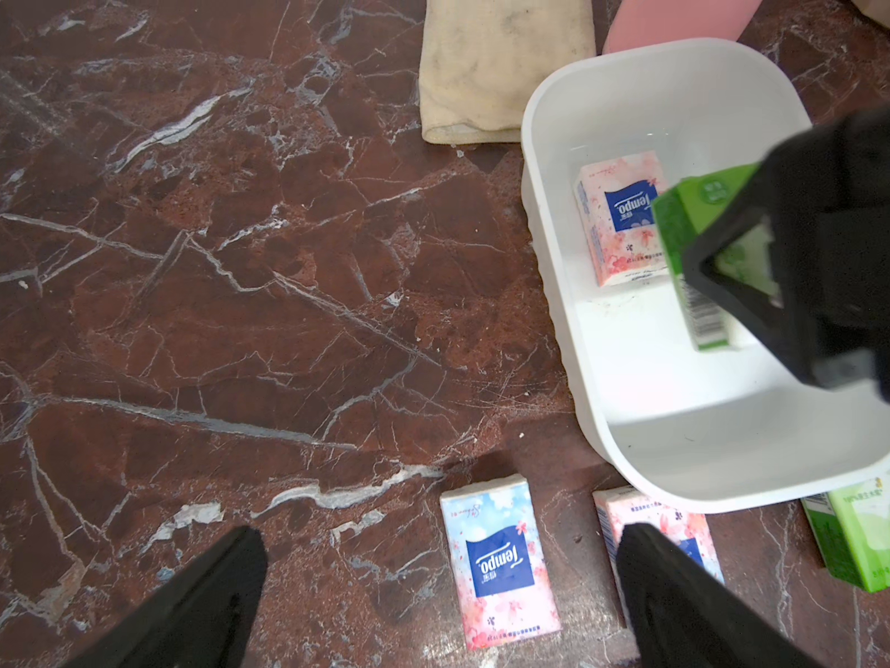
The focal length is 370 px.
Along the approach vector, what's the offset from the TCP to the green packet seen at (877, 527)?
A: 20.6 centimetres B: 7.4 centimetres C: 4.4 centimetres D: 12.3 centimetres
B: 7.4 centimetres
How much farther forward along the gripper's pointing direction is the white storage box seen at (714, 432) than the fingertips?
A: 12.5 centimetres B: 7.2 centimetres
A: 12.5 centimetres
Check whether the green packet seen at (877, 527) lies right of the TCP.
A: Yes B: No
A: Yes
Should the end effector go left or right so it's aligned with the white storage box?
A: left B: right
B: right
